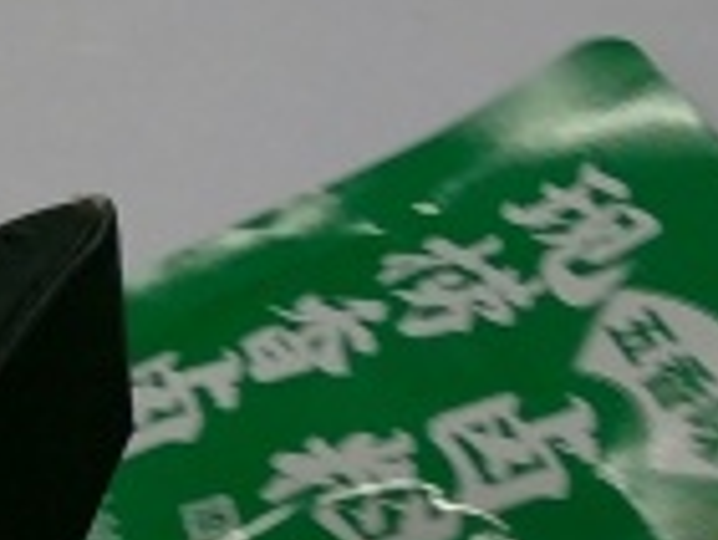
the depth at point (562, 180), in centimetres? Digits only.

20.2

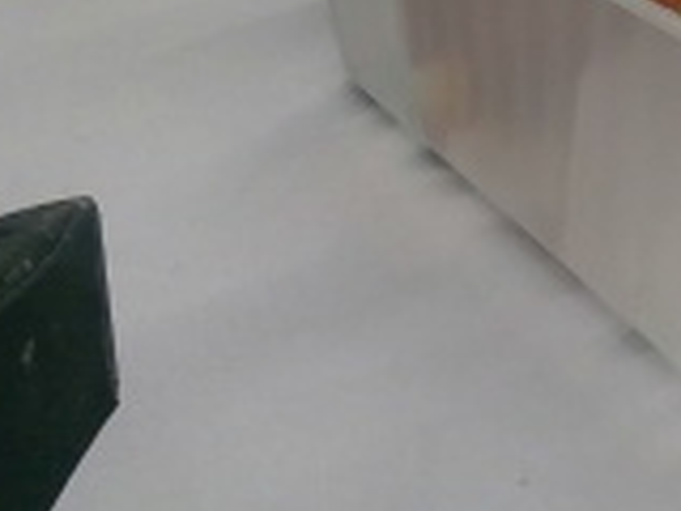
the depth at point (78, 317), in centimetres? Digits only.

8.6

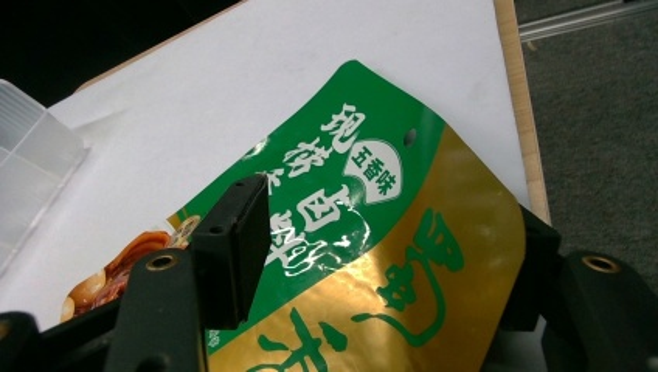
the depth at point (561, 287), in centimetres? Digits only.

6.7

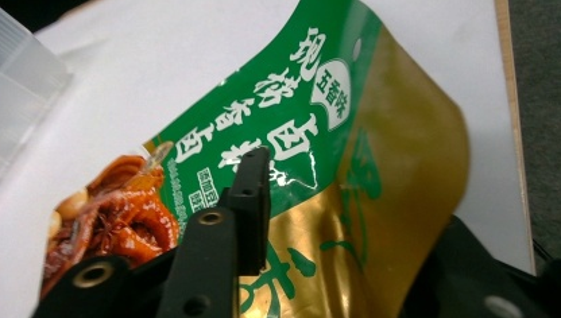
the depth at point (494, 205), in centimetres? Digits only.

9.1

